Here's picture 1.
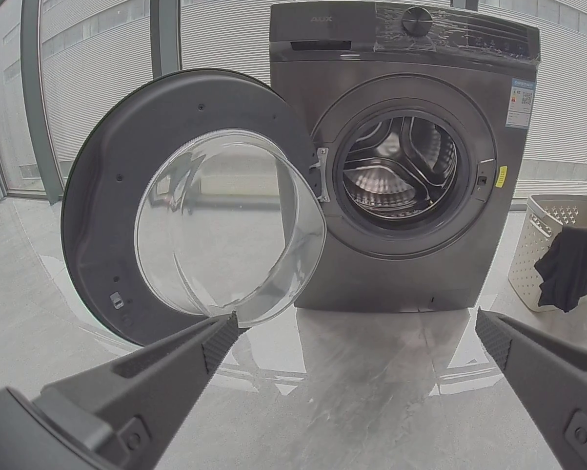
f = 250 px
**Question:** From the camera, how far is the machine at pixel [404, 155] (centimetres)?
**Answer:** 54.3 centimeters.

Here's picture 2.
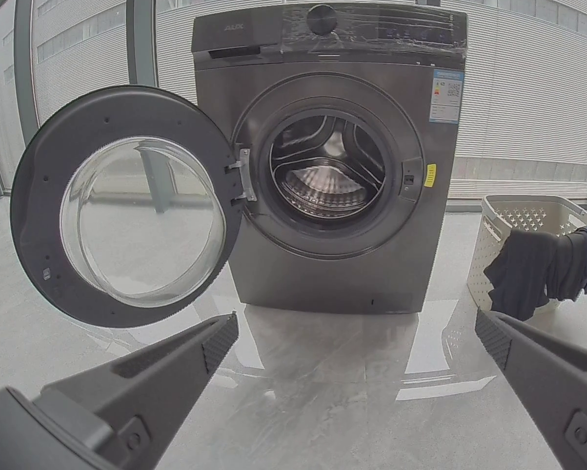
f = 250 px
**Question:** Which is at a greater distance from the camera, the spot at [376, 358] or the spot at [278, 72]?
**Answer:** The spot at [376, 358].

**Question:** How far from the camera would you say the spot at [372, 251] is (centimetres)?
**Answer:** 63.8 centimeters.

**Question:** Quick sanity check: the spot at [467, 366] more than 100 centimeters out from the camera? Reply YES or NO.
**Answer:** NO.

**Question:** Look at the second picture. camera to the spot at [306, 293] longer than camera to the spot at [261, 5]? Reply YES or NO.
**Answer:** NO.

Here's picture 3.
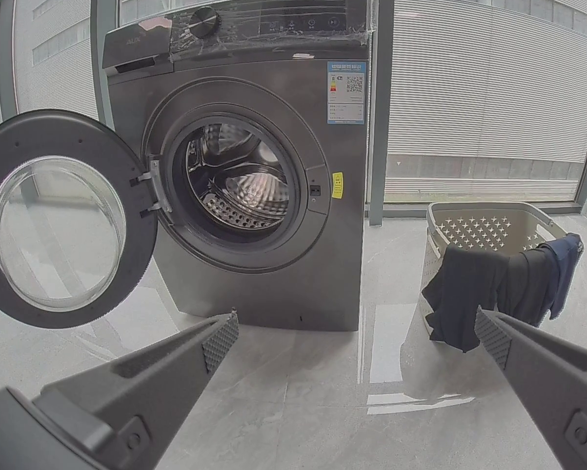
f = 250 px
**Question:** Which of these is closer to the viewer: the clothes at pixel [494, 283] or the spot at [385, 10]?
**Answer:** The clothes at pixel [494, 283].

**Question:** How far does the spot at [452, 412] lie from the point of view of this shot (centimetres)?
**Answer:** 48.4 centimeters.

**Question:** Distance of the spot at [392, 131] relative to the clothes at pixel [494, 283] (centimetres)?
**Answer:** 92.0 centimeters.

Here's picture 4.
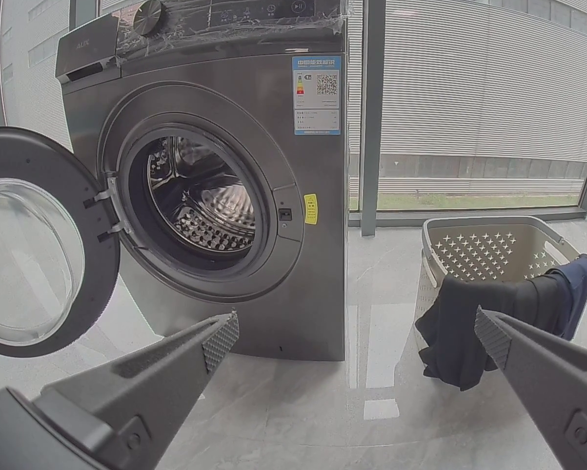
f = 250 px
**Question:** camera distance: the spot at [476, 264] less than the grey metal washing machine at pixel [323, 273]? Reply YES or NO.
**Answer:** NO.

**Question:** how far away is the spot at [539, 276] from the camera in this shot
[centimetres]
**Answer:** 37.1 centimeters.

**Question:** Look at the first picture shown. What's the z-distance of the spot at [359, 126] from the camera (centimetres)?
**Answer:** 47.8 centimeters.

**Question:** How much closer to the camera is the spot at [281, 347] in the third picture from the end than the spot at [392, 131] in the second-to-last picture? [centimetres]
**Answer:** 37.0 centimeters.

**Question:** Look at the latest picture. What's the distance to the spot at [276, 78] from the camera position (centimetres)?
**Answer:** 30.9 centimeters.

